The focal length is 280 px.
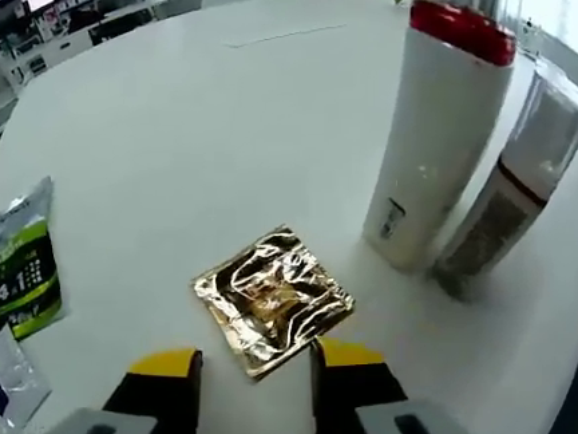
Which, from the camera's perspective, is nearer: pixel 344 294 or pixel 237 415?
pixel 237 415

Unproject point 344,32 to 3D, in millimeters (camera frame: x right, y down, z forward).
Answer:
(127, -366, 476)

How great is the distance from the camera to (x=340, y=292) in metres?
0.144

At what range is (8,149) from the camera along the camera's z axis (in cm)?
25.7

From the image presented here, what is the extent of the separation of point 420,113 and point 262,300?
0.113 metres

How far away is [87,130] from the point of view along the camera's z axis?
256mm

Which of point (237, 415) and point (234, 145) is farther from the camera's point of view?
point (234, 145)

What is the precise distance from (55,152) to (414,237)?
35.3 centimetres

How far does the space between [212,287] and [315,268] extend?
0.186 feet

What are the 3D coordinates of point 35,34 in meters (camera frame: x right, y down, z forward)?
(-2.736, -2.129, 1.669)

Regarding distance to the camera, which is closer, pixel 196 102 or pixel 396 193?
pixel 396 193

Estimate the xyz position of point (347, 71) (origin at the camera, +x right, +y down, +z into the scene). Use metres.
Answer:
(0.082, -0.187, 0.329)

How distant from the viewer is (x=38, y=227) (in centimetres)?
16.1

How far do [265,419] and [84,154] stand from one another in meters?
0.279

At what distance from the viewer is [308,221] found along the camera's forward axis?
6.87 inches

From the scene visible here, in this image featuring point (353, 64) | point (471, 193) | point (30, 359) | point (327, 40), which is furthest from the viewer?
point (327, 40)

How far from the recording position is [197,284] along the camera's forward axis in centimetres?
14.5

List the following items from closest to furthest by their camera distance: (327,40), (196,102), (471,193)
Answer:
(471,193) → (196,102) → (327,40)

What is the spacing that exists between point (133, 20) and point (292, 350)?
294.0 centimetres

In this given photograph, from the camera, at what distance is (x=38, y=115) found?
0.316 metres

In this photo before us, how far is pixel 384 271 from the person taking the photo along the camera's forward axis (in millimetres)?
153

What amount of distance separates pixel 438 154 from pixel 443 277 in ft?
0.285

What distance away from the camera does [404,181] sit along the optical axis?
0.380ft
